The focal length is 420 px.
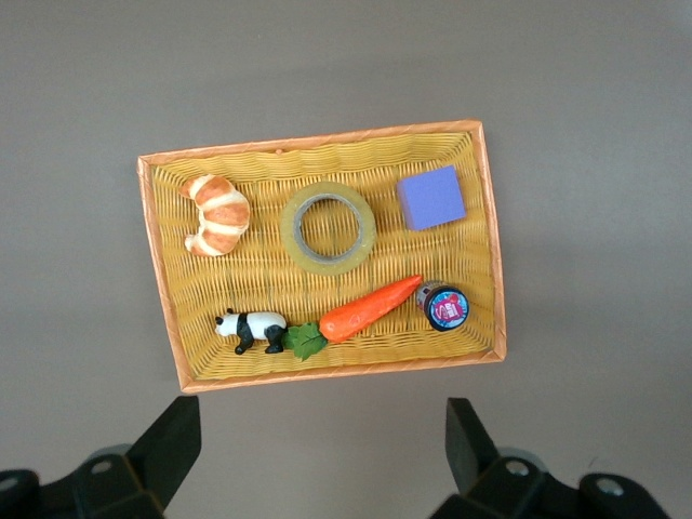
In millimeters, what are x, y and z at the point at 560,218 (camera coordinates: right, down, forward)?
(277, -59, 546)

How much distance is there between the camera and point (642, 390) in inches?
22.47

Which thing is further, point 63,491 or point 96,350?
point 96,350

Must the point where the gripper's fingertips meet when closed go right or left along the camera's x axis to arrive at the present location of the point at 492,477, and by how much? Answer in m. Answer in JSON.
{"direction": "right", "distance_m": 0.045}

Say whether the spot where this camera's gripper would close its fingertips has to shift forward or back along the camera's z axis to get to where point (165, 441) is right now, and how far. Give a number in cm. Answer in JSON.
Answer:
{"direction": "back", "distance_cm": 4.2}

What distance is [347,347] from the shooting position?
1.765 ft

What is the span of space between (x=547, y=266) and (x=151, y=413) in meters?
0.570

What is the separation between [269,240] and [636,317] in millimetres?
501

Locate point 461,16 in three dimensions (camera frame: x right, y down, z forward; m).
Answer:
(0.139, -0.309, 0.518)

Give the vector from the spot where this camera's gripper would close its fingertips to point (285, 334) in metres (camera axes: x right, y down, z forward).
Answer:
(-0.070, 0.027, 0.367)

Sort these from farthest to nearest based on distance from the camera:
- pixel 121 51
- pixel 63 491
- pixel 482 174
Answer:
pixel 121 51 → pixel 482 174 → pixel 63 491

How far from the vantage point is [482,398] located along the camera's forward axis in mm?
571

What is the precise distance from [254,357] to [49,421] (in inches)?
12.17

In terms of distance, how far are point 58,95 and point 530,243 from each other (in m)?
0.634

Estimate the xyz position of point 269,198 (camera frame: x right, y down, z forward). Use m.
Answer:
(-0.102, -0.084, 0.538)

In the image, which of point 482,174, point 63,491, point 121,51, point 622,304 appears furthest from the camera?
point 622,304

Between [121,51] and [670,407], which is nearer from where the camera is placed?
[121,51]

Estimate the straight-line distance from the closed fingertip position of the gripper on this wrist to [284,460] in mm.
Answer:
471

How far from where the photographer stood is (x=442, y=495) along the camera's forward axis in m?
0.585

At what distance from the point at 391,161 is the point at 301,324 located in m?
0.240

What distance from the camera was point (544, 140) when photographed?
535 millimetres

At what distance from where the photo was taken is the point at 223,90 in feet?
1.726

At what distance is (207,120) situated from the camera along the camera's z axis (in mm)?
530

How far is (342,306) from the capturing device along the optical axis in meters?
0.537

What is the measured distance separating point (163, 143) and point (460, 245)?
1.311 ft

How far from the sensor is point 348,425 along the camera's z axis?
57.4 cm

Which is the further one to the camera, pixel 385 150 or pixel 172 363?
pixel 172 363
